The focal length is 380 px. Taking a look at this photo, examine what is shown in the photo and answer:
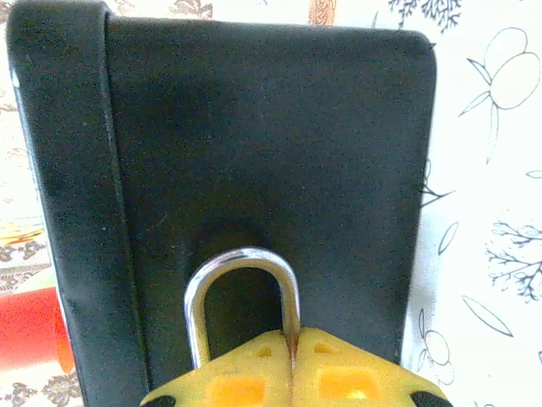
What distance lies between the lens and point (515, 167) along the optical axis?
0.225ft

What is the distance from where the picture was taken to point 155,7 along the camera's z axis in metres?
0.437

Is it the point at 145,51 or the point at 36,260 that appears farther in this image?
the point at 36,260

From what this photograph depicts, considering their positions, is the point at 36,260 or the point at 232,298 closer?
the point at 232,298

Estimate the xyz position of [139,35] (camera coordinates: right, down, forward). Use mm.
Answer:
(-25, -31, 72)

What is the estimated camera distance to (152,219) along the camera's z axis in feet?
0.260

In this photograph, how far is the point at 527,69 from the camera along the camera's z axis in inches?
2.53

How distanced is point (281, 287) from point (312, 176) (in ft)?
0.084

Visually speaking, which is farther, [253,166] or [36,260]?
[36,260]

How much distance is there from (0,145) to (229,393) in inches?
25.20

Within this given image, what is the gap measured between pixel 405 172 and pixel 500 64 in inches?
1.19

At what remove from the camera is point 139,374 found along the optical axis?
8.9 cm

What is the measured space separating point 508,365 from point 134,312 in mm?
80

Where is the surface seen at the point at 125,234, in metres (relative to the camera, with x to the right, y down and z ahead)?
(-0.030, 0.007, 0.079)

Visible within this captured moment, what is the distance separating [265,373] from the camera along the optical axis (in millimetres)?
71

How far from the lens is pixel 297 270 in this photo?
0.297 feet

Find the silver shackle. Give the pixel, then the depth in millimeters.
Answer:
(241, 266), 80 millimeters

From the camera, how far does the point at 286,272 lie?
82mm
